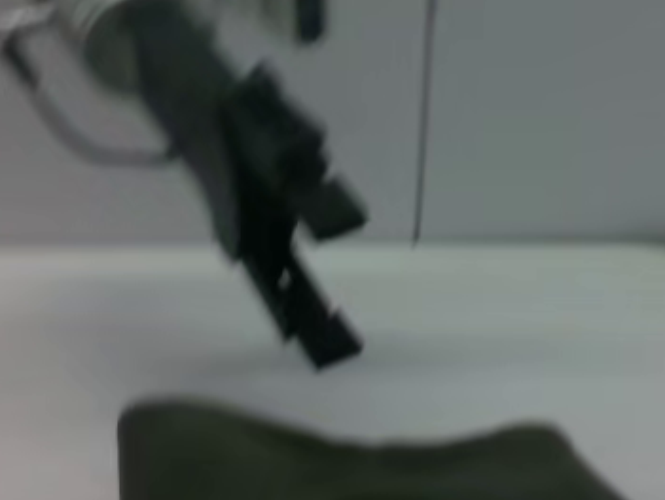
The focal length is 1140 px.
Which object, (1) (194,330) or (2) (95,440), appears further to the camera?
(1) (194,330)

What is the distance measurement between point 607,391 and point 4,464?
306mm

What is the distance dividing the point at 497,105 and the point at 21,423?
1.429 feet

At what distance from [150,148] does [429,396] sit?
0.31 meters

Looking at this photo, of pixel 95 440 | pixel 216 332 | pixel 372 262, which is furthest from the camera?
pixel 372 262

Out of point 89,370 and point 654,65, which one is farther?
point 654,65

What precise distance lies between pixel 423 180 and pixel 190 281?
20.0 centimetres

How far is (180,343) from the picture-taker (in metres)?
0.66

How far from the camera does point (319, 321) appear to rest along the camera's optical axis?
58.6cm

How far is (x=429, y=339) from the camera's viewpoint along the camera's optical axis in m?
0.68

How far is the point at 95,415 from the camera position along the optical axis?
0.57m

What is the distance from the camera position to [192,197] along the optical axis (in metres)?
0.83

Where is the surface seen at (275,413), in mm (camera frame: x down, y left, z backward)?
(81, 28, -577)

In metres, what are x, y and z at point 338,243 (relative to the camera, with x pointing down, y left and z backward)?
(-0.005, -0.004, -0.863)

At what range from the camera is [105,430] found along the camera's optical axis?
55.7 cm

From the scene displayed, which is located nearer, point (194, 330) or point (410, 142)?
point (194, 330)

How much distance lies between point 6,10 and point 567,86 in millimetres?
399

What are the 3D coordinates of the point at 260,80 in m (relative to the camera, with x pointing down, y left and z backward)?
(-0.077, 0.032, -0.519)

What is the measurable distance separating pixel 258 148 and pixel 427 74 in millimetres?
344

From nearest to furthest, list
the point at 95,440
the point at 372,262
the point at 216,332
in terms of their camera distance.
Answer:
the point at 95,440
the point at 216,332
the point at 372,262

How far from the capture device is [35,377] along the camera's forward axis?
61.3 centimetres

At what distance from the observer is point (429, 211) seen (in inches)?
34.15

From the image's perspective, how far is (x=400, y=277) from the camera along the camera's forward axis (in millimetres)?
790
